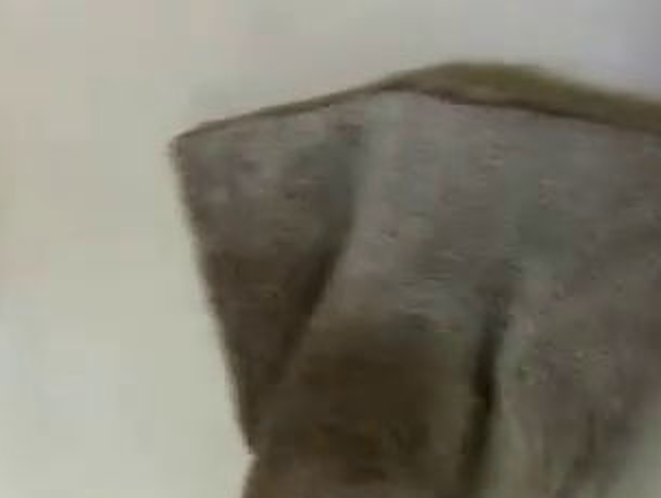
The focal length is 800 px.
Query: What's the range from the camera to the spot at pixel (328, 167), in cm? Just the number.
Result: 18.8
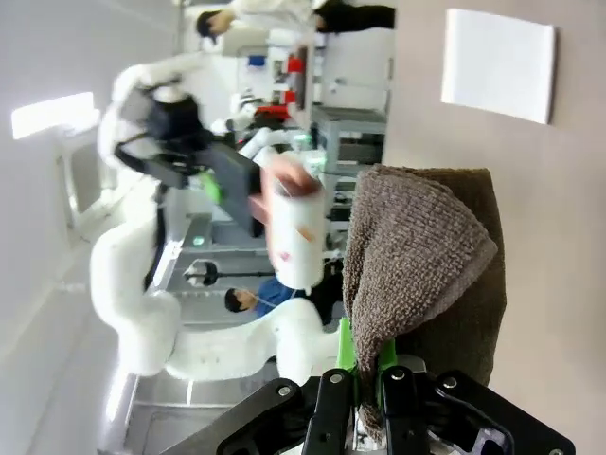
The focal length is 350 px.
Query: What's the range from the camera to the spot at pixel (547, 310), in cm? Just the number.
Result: 27.9
